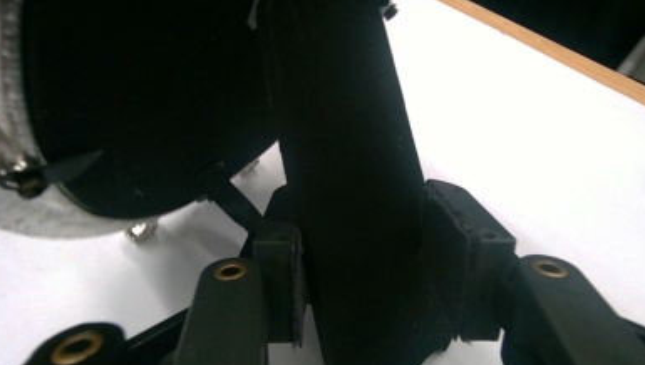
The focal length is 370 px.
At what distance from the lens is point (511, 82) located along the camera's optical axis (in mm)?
285

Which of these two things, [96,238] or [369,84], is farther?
[96,238]

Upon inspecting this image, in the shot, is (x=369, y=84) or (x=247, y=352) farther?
(x=369, y=84)

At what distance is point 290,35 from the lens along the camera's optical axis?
0.277ft

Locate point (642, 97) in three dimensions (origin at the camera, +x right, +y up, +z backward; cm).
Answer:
(30.4, 8.0, -33.4)

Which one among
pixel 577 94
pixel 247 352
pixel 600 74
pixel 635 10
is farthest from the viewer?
pixel 635 10

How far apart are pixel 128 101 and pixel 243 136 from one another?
0.160ft

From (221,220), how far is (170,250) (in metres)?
0.025

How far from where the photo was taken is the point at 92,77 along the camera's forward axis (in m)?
0.082

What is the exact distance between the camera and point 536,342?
5.4cm

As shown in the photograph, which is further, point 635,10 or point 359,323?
point 635,10

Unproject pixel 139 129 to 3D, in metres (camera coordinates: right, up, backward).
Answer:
(-0.049, 0.014, -0.099)

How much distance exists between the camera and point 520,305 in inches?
2.39

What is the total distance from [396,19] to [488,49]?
0.087m

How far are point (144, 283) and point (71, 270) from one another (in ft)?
0.093

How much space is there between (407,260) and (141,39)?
0.270 ft

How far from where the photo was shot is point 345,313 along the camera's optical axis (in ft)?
0.274

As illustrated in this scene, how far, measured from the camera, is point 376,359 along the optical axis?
0.286ft

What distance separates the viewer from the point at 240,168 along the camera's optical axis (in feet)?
0.482

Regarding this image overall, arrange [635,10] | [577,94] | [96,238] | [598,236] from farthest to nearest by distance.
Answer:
[635,10] → [577,94] → [598,236] → [96,238]

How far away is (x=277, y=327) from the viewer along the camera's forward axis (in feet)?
0.234

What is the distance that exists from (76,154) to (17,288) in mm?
81

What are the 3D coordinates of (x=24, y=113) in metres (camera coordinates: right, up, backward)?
(-0.060, 0.014, -0.075)
